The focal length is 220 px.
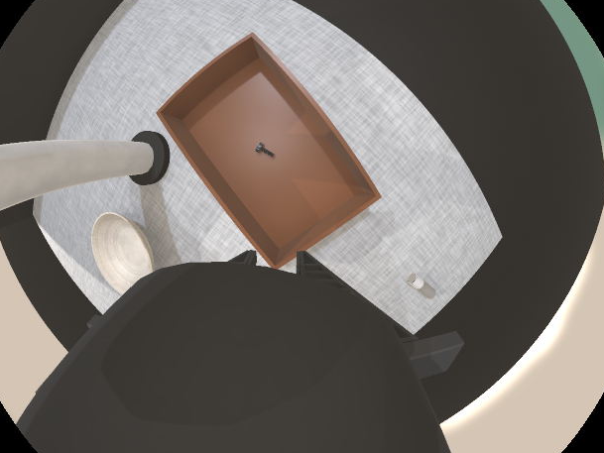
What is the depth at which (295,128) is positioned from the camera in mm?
280

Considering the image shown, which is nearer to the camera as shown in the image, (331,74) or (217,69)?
(217,69)

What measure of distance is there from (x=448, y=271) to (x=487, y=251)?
11.6 cm

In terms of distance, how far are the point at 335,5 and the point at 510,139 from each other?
1.433 meters

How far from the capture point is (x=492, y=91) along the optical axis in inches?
33.16

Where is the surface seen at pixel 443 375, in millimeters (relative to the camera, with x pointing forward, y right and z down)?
(1531, 1480, 1549)

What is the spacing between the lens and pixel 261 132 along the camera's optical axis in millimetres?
280

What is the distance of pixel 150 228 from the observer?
0.318 m

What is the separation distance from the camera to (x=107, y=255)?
0.307 m

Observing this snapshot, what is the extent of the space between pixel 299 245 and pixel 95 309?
7.592 ft

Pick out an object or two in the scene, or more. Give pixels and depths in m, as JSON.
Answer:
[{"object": "bin", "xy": [260, 182], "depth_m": 0.300}, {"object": "bowl", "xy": [120, 251], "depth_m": 0.325}, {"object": "battery", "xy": [422, 285], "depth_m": 0.332}, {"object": "bolt", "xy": [263, 150], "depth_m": 0.278}]

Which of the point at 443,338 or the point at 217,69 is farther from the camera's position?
the point at 217,69

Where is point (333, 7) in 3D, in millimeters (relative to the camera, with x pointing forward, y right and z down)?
(741, 180, -1204)

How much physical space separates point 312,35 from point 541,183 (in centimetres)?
218.3

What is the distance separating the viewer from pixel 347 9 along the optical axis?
0.743 m

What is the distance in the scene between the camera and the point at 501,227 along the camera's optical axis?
1.100m

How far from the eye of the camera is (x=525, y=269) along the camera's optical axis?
48.02 inches

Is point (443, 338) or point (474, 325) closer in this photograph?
point (443, 338)
